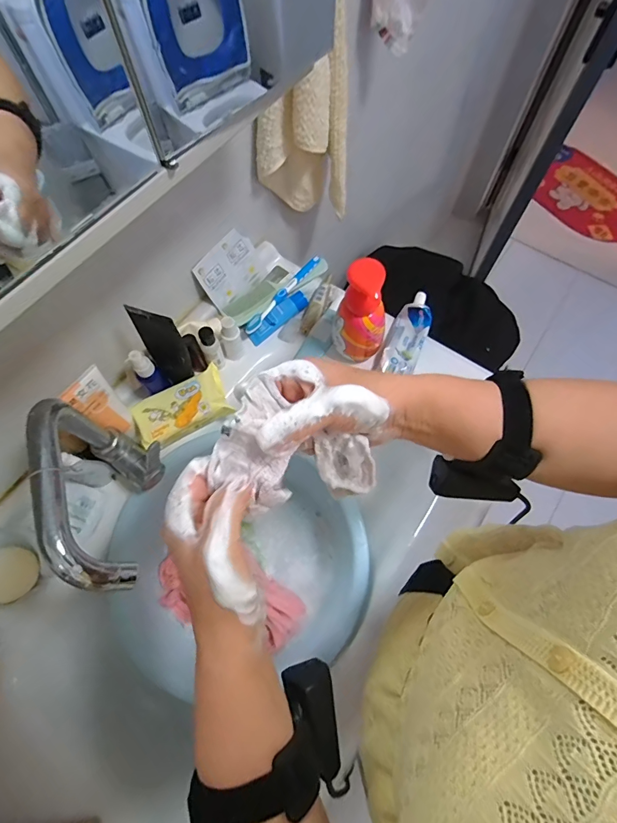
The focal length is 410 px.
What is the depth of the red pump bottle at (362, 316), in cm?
53.3
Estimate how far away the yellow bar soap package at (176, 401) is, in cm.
55.0
